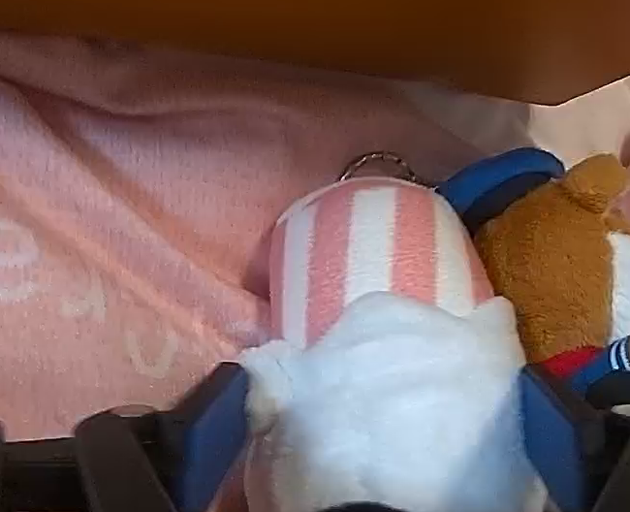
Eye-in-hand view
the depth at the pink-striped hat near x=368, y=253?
Maybe 5.7 in.

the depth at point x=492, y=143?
Maybe 8.6 in.

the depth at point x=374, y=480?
Maybe 4.7 in.

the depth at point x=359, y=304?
Maybe 5.5 in.

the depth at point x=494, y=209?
Maybe 6.9 in.

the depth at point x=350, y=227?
Maybe 5.9 in.

